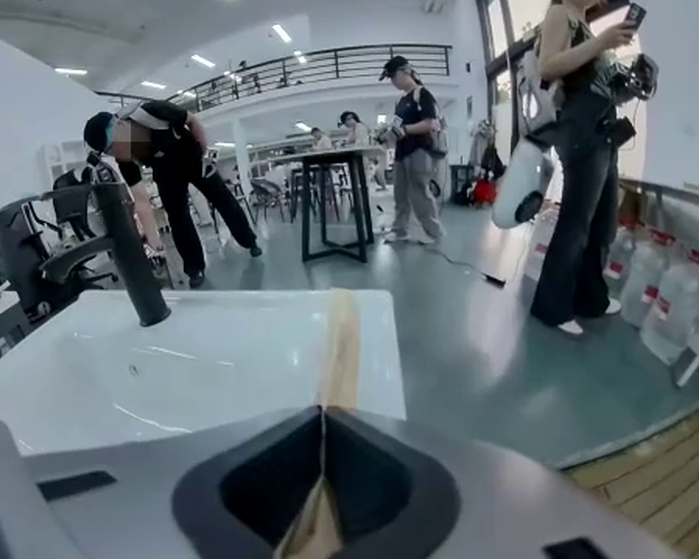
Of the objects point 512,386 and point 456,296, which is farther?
point 456,296

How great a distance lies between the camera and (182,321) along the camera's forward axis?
24.4 centimetres

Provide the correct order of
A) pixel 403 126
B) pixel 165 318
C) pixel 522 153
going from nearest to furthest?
pixel 165 318 → pixel 522 153 → pixel 403 126

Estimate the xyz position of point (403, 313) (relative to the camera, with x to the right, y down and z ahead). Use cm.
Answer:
(26.7, 16.6, 113.4)

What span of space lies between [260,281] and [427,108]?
1719 mm

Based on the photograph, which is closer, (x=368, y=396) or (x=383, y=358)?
(x=368, y=396)

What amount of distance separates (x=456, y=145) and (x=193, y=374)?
5580 mm

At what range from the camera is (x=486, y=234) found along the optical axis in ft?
7.459

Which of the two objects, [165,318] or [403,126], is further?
[403,126]

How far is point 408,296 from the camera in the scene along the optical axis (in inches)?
49.87

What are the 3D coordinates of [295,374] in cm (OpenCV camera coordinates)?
(-4.6, 8.2, 18.9)

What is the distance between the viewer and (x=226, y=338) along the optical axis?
0.728 ft

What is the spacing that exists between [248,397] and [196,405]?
0.048 m

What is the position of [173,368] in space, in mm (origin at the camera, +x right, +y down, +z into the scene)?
(-176, 89, 190)

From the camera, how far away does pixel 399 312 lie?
3.748 ft

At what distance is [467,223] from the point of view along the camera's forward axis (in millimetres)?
2643

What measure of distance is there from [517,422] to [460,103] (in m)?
5.599

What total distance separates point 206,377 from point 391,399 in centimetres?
16.4

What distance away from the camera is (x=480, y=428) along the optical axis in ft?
1.904

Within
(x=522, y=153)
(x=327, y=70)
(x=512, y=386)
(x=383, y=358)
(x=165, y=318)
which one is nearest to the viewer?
(x=383, y=358)

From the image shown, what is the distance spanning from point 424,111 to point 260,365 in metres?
1.939

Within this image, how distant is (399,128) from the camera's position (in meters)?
1.523

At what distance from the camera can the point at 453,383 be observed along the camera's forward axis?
740mm
